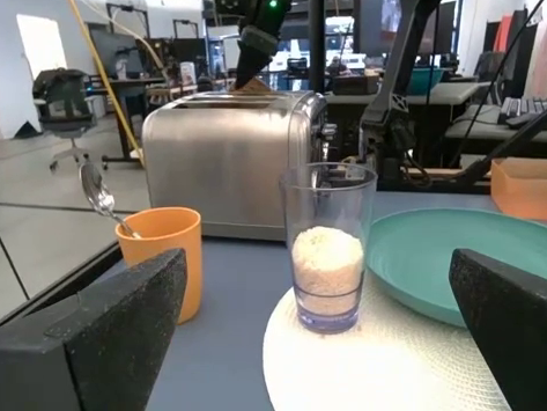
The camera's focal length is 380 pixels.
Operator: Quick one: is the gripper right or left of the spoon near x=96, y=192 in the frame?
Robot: right
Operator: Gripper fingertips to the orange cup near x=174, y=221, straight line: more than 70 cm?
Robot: no
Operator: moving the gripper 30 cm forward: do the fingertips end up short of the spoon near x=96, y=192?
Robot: no
